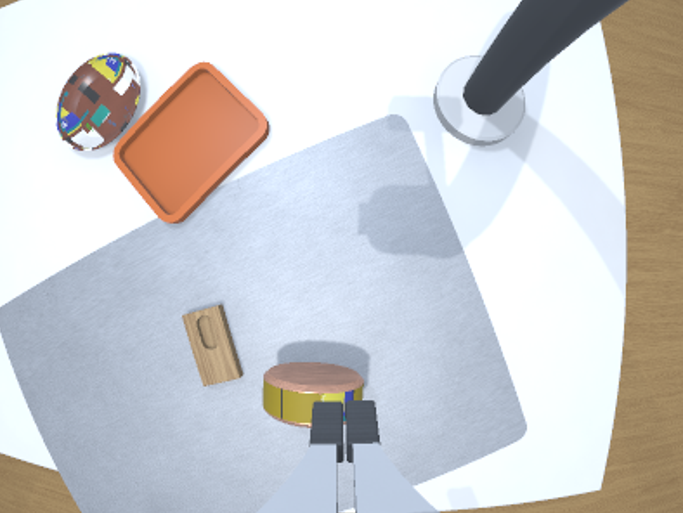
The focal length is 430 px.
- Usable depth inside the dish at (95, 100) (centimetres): 1.5
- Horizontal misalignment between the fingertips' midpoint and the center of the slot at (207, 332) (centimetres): 13.9
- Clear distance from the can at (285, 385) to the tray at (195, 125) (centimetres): 16.4
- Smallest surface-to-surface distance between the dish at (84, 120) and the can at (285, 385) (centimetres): 28.1
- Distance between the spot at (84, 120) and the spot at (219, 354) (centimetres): 30.3
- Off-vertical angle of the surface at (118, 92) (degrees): 90
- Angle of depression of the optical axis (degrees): 88
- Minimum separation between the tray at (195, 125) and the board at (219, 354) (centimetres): 8.8
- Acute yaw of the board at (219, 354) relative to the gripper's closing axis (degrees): 75
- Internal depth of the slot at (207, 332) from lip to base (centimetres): 0.8
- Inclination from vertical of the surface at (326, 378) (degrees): 1
